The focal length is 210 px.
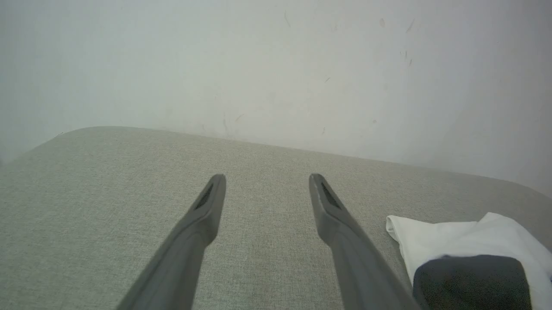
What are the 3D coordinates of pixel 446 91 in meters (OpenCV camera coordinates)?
(0.429, -0.145, 0.516)

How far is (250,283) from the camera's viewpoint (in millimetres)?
181

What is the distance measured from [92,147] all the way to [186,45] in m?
0.279

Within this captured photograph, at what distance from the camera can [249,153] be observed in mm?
375

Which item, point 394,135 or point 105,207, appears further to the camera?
point 394,135

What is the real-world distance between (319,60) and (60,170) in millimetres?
501

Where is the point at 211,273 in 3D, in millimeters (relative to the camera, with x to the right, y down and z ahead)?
(-56, 111, 186)

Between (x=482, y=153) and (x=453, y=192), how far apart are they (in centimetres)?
42.2

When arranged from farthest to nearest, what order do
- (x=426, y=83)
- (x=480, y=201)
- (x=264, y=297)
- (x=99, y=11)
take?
(x=426, y=83), (x=99, y=11), (x=480, y=201), (x=264, y=297)

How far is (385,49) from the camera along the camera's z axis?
1.535 feet

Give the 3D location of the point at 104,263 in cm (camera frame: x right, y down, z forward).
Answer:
(-15.2, 10.3, 18.2)

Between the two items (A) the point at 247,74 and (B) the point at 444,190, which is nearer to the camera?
(B) the point at 444,190

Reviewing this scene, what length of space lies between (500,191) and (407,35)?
0.364 meters

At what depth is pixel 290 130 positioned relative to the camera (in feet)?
1.865

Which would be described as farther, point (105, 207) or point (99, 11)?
point (99, 11)

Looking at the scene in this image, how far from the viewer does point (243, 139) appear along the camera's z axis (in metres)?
0.581

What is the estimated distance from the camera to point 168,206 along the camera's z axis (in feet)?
0.806

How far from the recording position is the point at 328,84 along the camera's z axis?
50.8 cm

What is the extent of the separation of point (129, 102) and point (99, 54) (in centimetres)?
12.0

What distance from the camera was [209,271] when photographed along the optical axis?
187mm

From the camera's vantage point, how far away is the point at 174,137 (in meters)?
0.402

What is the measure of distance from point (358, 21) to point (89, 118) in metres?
0.706

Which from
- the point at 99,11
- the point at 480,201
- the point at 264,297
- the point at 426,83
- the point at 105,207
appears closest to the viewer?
the point at 264,297
